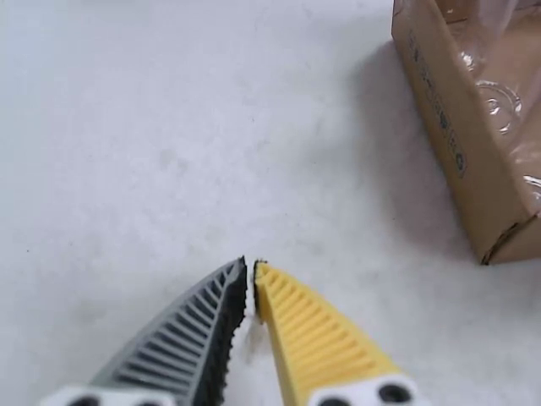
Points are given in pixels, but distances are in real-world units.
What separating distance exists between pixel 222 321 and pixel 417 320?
0.303ft

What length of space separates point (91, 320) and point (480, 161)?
0.597 feet

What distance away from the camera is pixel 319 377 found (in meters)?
0.084

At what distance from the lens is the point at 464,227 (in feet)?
0.565

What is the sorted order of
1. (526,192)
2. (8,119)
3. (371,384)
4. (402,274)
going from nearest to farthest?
(371,384), (526,192), (402,274), (8,119)

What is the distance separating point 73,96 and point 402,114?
8.26 inches

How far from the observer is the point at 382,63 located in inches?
8.92

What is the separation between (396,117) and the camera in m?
0.207

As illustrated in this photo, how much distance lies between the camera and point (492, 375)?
145 millimetres

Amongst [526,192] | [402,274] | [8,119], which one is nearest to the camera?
[526,192]

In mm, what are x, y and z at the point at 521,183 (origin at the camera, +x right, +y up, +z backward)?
(82, 7, -125)

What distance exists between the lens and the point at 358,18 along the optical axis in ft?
0.812

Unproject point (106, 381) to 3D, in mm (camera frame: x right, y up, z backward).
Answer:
(-34, -37, -80)

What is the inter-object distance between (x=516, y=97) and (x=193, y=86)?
0.597 ft

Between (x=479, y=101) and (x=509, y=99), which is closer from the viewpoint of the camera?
(x=479, y=101)

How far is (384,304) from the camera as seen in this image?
163 millimetres

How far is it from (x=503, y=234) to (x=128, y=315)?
161mm

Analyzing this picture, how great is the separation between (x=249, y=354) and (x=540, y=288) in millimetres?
123

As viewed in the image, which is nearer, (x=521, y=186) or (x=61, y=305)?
(x=521, y=186)

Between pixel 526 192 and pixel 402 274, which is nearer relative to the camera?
pixel 526 192

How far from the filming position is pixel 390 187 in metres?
0.189

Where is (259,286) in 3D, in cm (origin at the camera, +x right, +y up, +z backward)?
(-0.4, -2.6, -12.1)

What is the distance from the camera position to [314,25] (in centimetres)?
25.1
